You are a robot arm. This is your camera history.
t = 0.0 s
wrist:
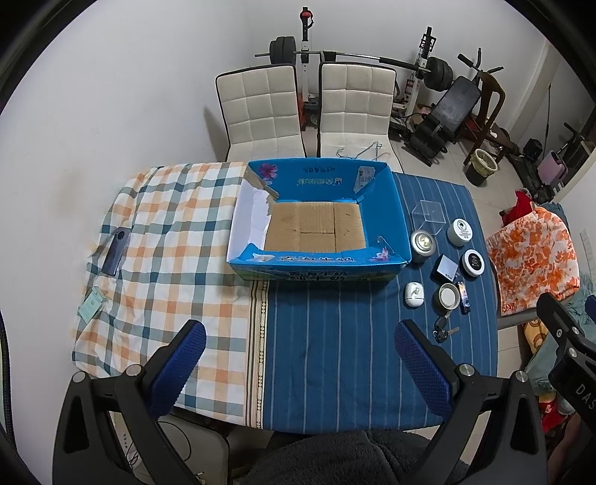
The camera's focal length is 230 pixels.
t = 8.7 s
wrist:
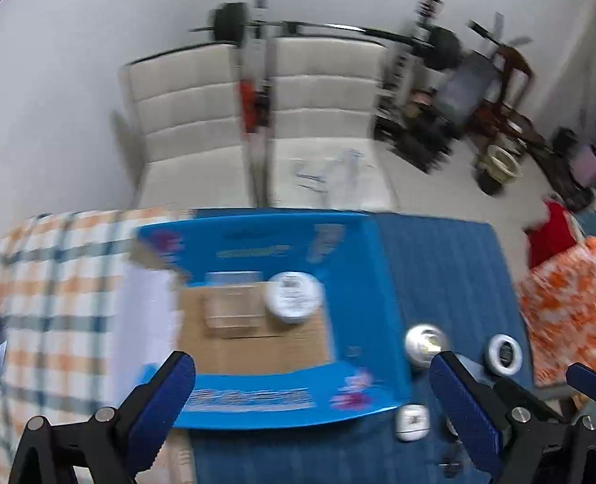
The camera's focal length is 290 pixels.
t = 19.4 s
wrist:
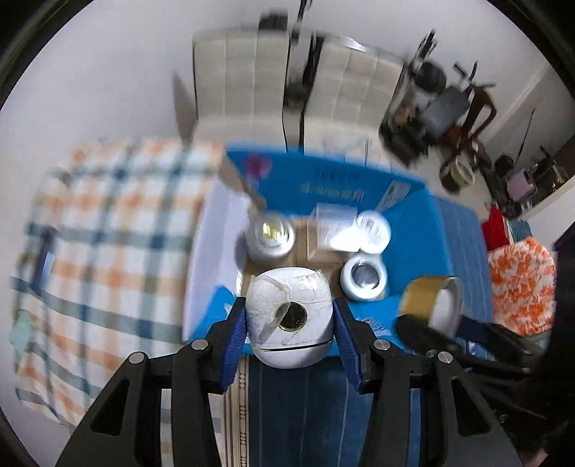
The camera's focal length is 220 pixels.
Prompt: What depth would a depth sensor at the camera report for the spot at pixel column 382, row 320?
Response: 28.6 centimetres, roughly.

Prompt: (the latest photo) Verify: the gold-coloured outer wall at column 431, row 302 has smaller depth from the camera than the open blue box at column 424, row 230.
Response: yes

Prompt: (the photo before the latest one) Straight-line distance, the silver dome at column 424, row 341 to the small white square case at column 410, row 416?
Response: Just about 11.4 centimetres.

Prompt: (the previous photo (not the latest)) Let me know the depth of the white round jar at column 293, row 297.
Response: Around 39.1 centimetres.

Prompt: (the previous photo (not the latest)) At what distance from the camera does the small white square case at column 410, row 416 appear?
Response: I'd estimate 33.4 centimetres.

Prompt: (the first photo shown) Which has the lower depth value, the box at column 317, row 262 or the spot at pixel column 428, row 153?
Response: The box at column 317, row 262 is nearer.

